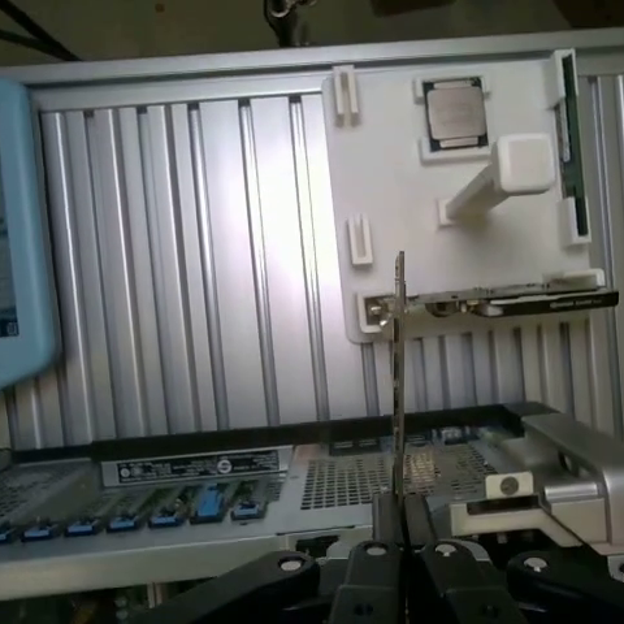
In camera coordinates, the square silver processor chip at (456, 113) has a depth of 38.5 centimetres.
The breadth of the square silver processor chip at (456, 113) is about 4.3 centimetres.
